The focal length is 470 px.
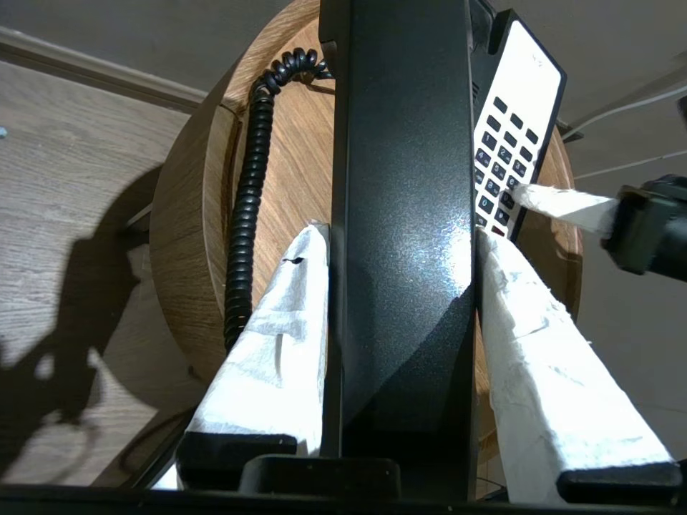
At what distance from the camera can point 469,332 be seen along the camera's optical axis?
0.320 ft

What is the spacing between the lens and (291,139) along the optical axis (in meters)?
0.323

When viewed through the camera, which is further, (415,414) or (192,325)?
(192,325)

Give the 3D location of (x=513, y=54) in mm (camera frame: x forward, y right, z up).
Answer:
(369, 135, 161)

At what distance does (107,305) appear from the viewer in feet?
2.483

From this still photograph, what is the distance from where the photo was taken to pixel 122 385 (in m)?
0.761

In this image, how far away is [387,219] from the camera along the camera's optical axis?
0.340 feet

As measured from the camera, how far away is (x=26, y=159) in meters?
0.707

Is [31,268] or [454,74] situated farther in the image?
[31,268]

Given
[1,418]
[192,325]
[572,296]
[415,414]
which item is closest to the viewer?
[415,414]

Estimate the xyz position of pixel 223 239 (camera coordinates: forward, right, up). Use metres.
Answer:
(0.273, -0.068, 0.010)

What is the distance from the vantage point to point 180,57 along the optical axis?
68.5 cm

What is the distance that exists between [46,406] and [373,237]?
2.558ft

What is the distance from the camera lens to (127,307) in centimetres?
77.5

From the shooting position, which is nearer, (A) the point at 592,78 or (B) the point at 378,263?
(B) the point at 378,263

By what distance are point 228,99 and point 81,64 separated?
21.85 inches

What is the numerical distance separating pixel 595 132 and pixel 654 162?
0.194 metres

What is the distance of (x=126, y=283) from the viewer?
2.534 ft

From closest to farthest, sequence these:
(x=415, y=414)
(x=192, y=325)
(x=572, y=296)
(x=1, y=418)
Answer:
(x=415, y=414)
(x=192, y=325)
(x=572, y=296)
(x=1, y=418)

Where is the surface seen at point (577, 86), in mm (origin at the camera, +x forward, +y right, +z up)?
(723, 366, 266)

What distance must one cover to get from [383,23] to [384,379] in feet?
0.272

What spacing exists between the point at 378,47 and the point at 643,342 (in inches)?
39.39

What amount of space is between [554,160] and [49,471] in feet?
2.638
